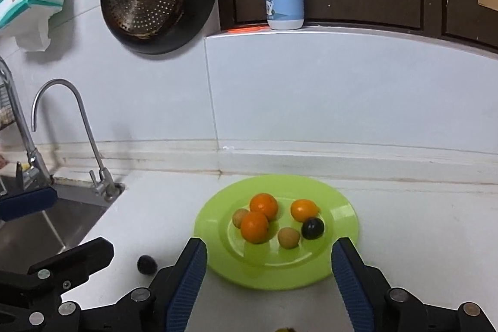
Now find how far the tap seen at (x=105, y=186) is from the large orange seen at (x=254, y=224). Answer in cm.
32.6 centimetres
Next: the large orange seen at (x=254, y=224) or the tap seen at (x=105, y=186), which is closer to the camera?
the large orange
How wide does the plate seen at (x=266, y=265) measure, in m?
0.214 metres
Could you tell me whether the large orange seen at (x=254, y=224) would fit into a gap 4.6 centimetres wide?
yes
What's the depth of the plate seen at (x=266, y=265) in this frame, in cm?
30.6 centimetres
